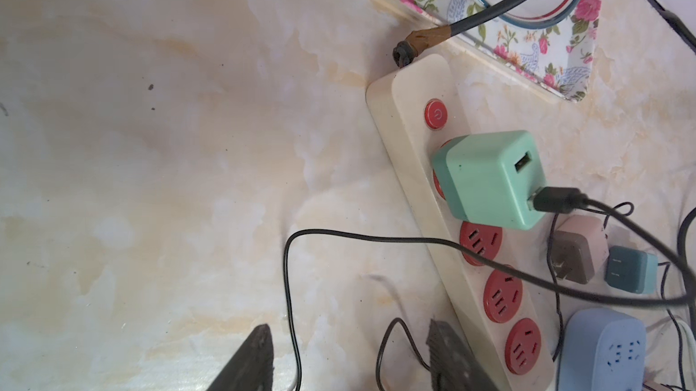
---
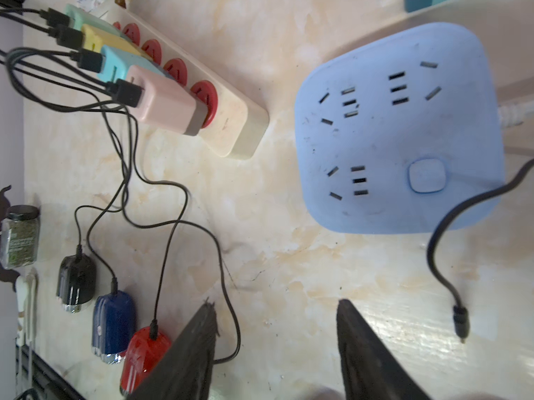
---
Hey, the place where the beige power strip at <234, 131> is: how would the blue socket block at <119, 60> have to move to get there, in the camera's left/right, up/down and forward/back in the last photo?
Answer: Right 8.0 centimeters, down 4.5 centimeters, forward 1.2 centimeters
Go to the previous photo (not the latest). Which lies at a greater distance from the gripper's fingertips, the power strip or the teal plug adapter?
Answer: The power strip
